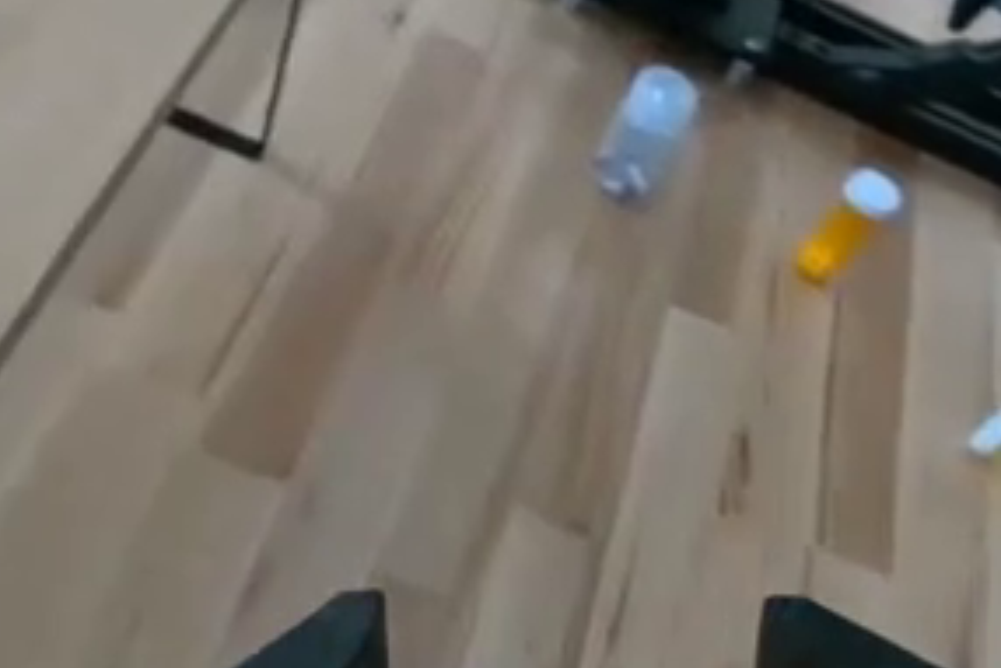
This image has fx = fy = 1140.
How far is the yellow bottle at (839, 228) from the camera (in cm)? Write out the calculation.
True size ≈ 6.5 cm
Edge pixels: (797, 271), (888, 180)
Size in pixels = sqrt((888 - 797)^2 + (271 - 180)^2) = 129 px
Depth = focal length * true size / size in pixels = 1140 * 6.5 / 129 = 57.4 cm
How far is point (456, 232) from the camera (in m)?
0.539
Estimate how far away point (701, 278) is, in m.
0.575
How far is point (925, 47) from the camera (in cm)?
66.1
